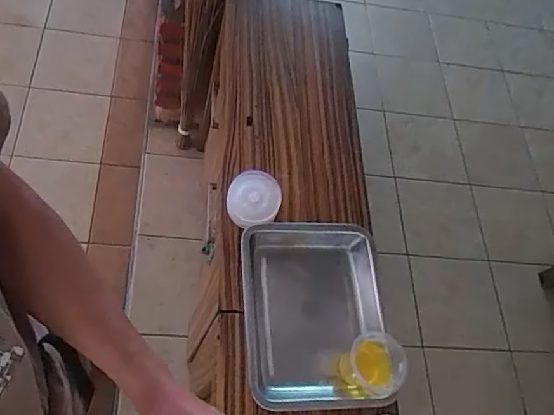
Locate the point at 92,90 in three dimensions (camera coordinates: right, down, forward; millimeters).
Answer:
(-693, -439, 1715)

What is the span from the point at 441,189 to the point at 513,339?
1.770 ft

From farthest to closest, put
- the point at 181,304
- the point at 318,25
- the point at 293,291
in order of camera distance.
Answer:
the point at 181,304 → the point at 318,25 → the point at 293,291

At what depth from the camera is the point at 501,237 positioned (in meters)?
1.745

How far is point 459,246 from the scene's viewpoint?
169.4cm

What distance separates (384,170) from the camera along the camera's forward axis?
172.7 cm

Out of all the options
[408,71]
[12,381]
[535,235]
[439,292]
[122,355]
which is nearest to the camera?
[12,381]

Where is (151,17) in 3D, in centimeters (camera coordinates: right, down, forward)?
(-51.9, -78.6, 191.0)

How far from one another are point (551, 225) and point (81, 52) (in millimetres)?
1863

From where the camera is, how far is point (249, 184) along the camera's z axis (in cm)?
84.6

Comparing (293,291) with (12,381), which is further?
(293,291)

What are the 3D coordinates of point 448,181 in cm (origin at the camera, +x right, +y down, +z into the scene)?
(61.7, -9.7, 180.5)

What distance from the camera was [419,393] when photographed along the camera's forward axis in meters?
1.427

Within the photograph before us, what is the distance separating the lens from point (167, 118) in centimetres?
158.9

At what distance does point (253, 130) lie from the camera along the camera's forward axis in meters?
0.981

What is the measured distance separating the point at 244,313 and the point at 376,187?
0.998 meters

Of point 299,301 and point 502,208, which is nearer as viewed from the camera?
point 299,301

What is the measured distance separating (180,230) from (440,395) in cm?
90.5

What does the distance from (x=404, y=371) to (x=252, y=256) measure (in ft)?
0.996

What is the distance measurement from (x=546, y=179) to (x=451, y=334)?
783 millimetres

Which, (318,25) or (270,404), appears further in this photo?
(318,25)

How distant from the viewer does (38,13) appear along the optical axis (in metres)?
1.843

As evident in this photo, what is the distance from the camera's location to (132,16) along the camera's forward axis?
1895 millimetres
